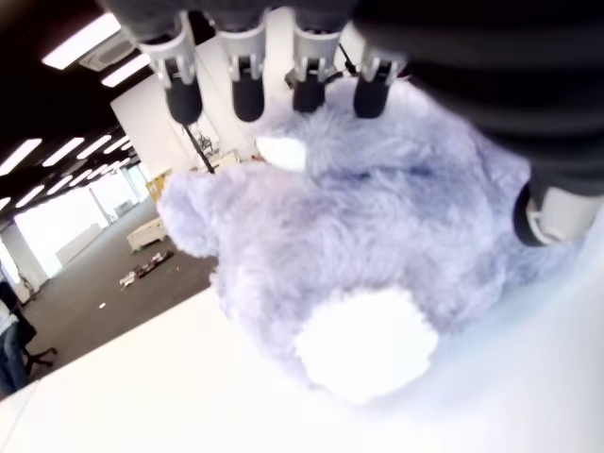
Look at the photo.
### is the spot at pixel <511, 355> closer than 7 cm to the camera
no

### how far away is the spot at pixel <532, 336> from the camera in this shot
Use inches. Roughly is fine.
6 in

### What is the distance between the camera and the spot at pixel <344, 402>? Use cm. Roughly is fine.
18 cm

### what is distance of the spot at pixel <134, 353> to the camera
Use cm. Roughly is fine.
36 cm

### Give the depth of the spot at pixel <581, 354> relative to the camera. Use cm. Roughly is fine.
12 cm

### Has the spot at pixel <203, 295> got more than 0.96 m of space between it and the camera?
no

